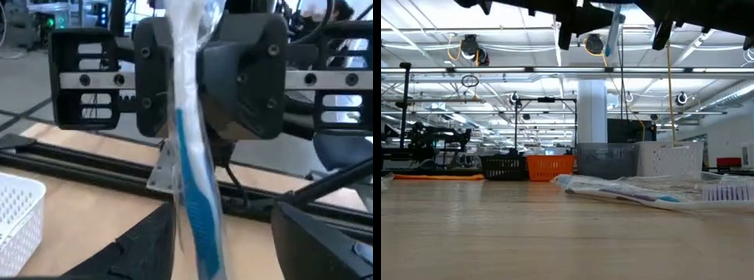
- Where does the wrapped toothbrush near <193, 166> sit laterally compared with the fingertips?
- Left 10mm
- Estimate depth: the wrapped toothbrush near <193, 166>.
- Roughly 94mm
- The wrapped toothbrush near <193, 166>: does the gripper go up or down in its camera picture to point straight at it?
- Up
